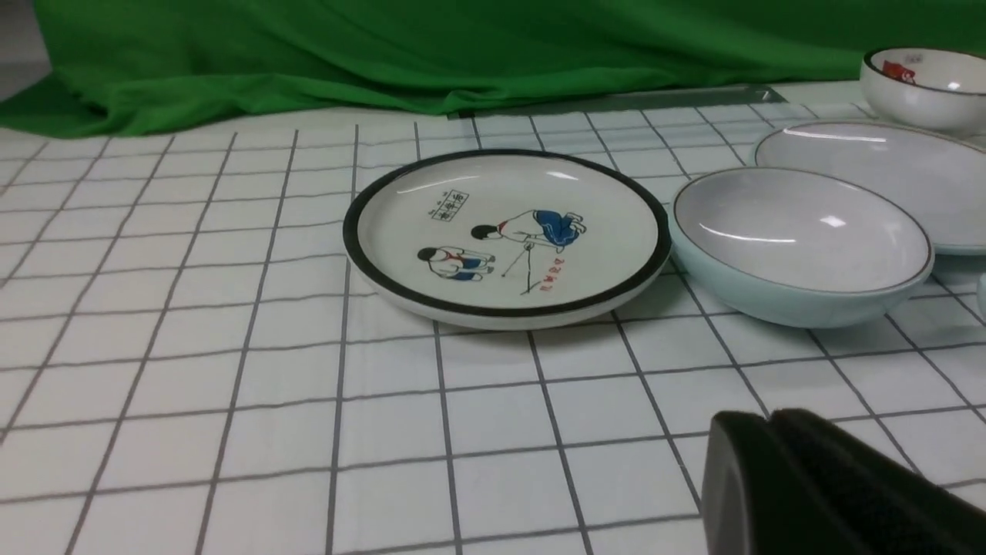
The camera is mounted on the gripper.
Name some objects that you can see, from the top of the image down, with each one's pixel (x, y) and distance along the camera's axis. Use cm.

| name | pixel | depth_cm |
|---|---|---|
| white bowl with red pattern | [888, 55] | 57.3 |
| green cloth | [122, 67] | 56.1 |
| white oval plate | [940, 180] | 48.4 |
| white plate with black rim | [504, 240] | 42.5 |
| light blue bowl | [786, 247] | 42.9 |

